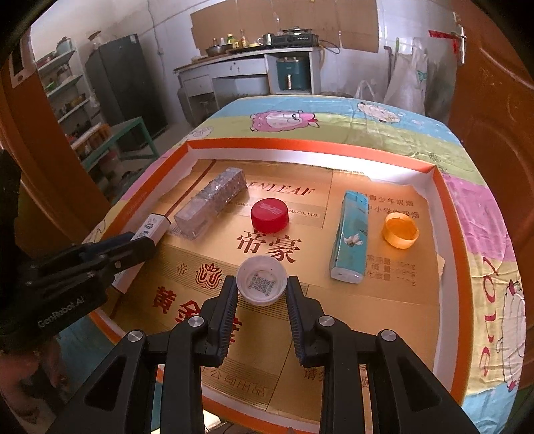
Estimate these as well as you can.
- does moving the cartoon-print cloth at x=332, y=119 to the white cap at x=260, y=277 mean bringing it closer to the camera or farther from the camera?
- closer
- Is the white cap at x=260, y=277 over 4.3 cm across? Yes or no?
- no
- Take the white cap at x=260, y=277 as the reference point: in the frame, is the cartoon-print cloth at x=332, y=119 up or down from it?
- up
